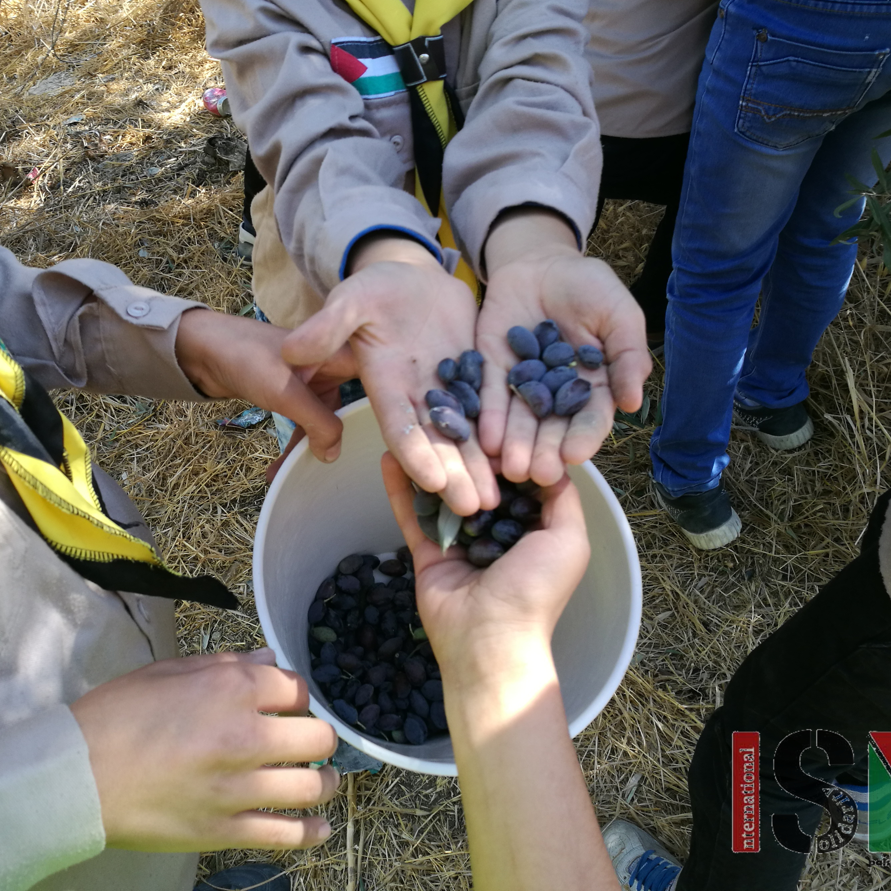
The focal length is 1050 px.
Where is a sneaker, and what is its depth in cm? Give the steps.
Location: (702, 516)
Edges: (654, 492), (739, 534)
Apparent size = √((739 − 654)² + (534 − 492)²) = 95 px
Physical size ≈ 13.0 cm
Depth = focal length × physical size ÷ apparent size = 1050 × 13.0 ÷ 95 = 143.7 cm
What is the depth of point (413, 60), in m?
0.956
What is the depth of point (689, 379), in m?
1.338
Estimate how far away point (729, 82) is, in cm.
113.5
